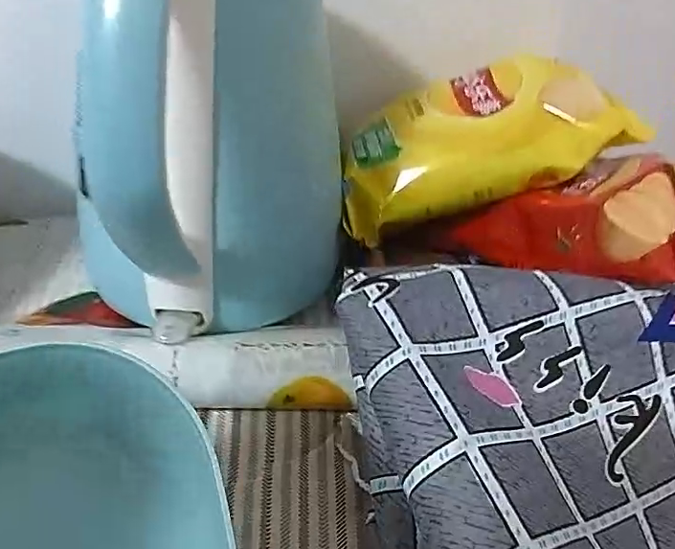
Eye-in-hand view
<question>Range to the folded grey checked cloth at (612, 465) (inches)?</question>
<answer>8.6 in</answer>
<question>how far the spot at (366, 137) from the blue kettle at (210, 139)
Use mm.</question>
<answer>124 mm</answer>
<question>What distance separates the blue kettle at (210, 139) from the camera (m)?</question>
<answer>0.241 m</answer>
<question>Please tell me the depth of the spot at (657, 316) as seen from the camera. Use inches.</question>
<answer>9.5 in</answer>
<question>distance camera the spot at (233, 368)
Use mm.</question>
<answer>255 mm</answer>
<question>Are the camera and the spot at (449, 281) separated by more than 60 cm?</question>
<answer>No</answer>
